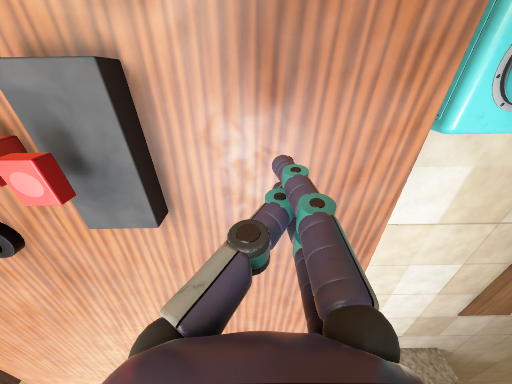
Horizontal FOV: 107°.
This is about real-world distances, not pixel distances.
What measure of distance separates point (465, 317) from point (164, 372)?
337.0 cm

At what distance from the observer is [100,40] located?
170mm

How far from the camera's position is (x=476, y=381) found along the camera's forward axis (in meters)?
3.231

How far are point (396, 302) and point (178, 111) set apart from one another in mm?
2565

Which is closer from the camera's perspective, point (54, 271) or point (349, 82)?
point (349, 82)

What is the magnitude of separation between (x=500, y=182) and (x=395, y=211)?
0.619 metres

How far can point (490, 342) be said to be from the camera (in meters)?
2.416

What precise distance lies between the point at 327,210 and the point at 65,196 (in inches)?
8.80

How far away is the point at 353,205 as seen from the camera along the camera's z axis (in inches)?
10.55

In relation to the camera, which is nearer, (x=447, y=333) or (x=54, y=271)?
(x=54, y=271)

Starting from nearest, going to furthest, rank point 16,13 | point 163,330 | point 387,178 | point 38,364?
point 163,330 → point 16,13 → point 387,178 → point 38,364

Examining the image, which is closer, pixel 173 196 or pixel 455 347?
pixel 173 196

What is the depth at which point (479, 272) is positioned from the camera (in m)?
1.658

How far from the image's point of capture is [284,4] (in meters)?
0.159

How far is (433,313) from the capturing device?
2.021 m

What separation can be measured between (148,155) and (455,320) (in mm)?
3361

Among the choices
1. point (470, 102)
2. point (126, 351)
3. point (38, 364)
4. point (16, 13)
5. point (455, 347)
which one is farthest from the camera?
point (455, 347)

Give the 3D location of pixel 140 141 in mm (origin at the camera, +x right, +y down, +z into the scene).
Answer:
(-126, -55, 206)

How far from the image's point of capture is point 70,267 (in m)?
0.333

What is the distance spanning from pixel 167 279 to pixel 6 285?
0.309m

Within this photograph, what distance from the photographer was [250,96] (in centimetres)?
19.4

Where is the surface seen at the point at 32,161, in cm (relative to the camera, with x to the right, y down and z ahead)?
(-17.4, -2.4, 14.7)

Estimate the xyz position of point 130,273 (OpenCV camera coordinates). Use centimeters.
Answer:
(-22.8, 14.8, 34.3)
